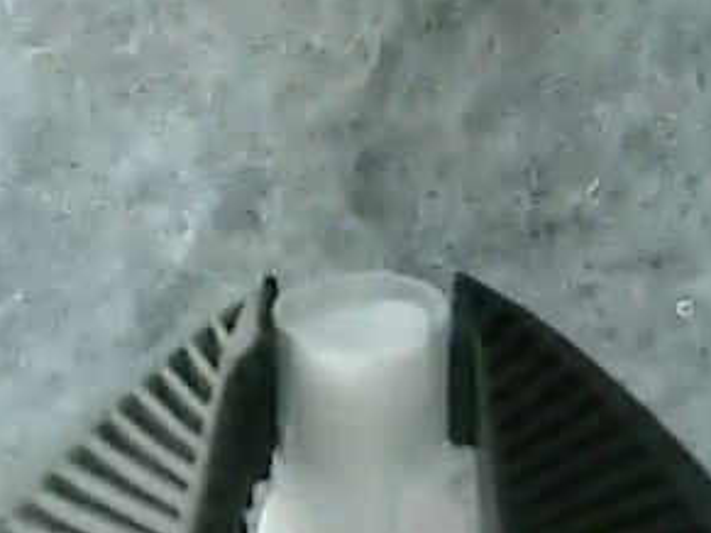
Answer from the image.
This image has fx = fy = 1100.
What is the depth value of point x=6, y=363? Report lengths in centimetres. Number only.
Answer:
18.6
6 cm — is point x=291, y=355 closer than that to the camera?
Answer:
No.
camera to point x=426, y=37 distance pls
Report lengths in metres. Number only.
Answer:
0.177
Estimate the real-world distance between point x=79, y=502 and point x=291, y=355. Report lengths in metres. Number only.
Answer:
0.034
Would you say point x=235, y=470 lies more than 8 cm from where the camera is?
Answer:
Yes.
